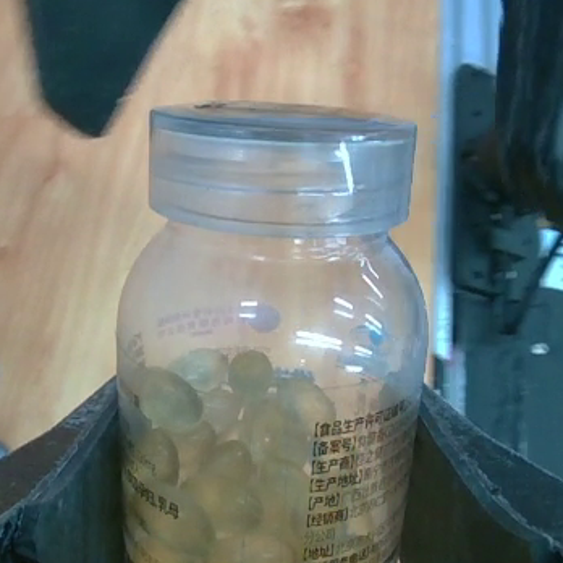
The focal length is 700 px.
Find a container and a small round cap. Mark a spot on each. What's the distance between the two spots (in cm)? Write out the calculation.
Container: pixel (274, 327), depth ≈ 9.8 cm
Small round cap: pixel (279, 170), depth ≈ 9.5 cm
Gap across the image ≈ 2.1 cm
Depth gap = 9.8 - 9.5 = 0.3 cm
Straight-line distance = √(gap across the image² + depth gap²) = √(2.1² + 0.3²) = 2.1 cm
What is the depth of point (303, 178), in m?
0.096
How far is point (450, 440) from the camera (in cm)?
10.6
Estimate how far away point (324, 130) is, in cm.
9.8
